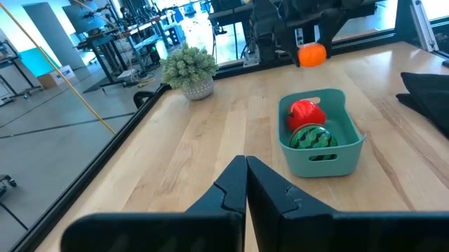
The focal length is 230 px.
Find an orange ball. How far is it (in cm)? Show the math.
Pixel: (312, 54)
Edges: (298, 58), (325, 52)
Apparent size = √((325 - 298)² + (58 - 52)²) = 28 px
True size ≈ 4.8 cm
Depth = focal length × true size / apparent size = 230 × 4.8 / 28 = 39.4 cm
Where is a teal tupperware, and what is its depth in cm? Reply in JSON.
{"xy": [340, 166], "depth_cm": 28.7}
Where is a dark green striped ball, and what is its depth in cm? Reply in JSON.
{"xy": [312, 137], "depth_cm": 29.3}
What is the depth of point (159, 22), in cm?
423.8
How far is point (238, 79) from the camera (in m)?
0.683
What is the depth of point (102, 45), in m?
3.691
